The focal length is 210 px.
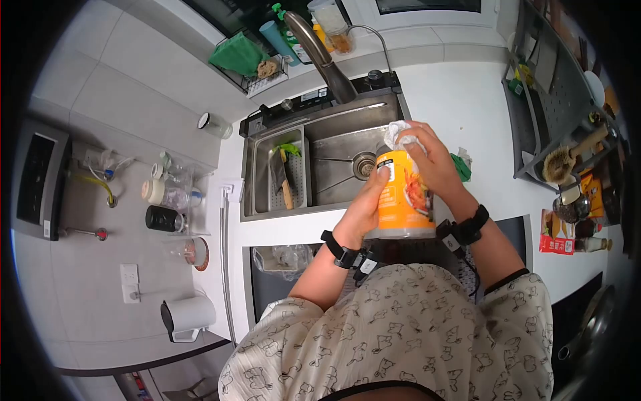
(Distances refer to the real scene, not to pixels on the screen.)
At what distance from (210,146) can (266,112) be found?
36.4cm

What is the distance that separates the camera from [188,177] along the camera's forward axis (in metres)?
0.76

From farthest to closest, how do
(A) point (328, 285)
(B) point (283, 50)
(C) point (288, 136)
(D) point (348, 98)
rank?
(C) point (288, 136), (B) point (283, 50), (D) point (348, 98), (A) point (328, 285)

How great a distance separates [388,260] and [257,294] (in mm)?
873

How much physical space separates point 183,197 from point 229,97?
1.727ft

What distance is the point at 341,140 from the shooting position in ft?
2.85

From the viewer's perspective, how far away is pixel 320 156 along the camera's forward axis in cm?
93.3

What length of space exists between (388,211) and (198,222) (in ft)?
3.07

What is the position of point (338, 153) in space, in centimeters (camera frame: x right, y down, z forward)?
(6.4, -23.4, 87.9)

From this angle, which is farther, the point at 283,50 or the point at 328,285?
the point at 283,50

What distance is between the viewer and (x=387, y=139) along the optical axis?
0.30 m

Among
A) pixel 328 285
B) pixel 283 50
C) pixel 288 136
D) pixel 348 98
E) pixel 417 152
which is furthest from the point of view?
pixel 288 136

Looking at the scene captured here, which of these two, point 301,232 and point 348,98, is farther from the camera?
point 301,232

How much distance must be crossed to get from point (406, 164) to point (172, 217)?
936 millimetres

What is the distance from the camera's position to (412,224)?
0.28 m

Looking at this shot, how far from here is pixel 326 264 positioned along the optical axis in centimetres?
34.2

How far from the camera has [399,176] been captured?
0.29m

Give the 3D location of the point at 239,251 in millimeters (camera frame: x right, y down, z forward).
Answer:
(-334, 176, 748)

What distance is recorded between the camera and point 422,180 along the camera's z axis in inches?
11.12

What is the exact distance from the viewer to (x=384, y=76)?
57.1 cm

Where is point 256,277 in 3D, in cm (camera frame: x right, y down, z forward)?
(-29.6, 30.9, 82.8)

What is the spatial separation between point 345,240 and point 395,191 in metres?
0.12
